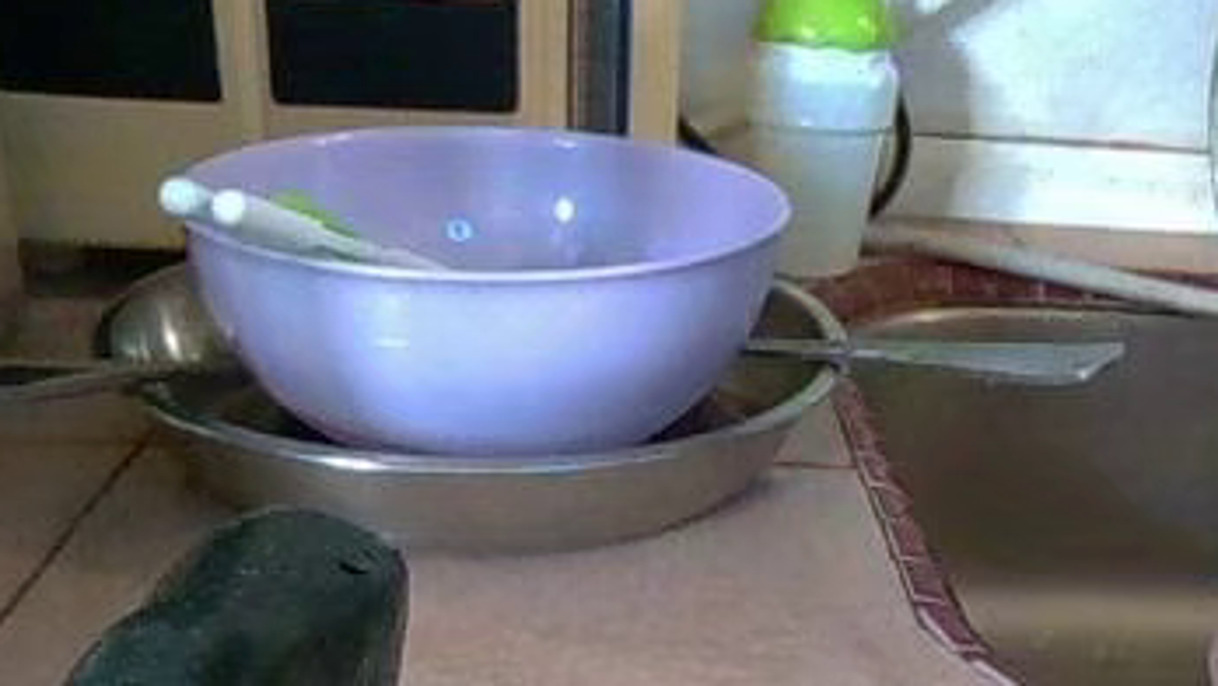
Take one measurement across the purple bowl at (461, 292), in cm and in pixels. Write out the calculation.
True span ~ 12.5 cm
Opposite edges: (194, 292), (768, 292)
Span in pixels = 768 - 194 = 574 px
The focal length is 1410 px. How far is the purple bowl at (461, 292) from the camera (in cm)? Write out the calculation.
Depth = focal length * true span / span in pixels = 1410 * 12.5 / 574 = 30.7 cm
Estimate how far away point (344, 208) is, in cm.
36.2
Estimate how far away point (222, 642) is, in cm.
7.6
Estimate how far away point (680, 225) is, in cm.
37.3
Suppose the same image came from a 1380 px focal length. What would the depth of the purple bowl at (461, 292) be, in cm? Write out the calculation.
Depth = focal length * true span / span in pixels = 1380 * 12.5 / 574 = 30.1 cm
